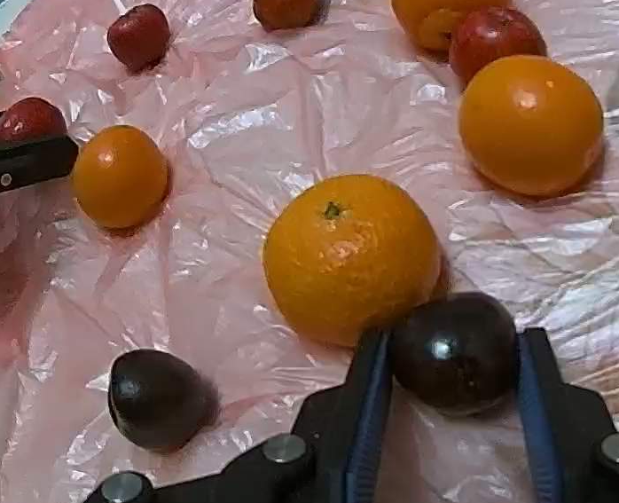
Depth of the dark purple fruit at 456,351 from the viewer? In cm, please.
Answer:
~10.6 centimetres
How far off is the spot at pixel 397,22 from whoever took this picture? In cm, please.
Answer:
~20.6 centimetres
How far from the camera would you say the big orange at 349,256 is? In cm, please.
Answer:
~12.3 centimetres
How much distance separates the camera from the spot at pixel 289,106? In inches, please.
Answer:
~7.8 inches
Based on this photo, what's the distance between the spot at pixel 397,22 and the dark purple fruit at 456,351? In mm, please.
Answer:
~151 millimetres
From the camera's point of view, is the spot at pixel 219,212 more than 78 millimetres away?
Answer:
yes
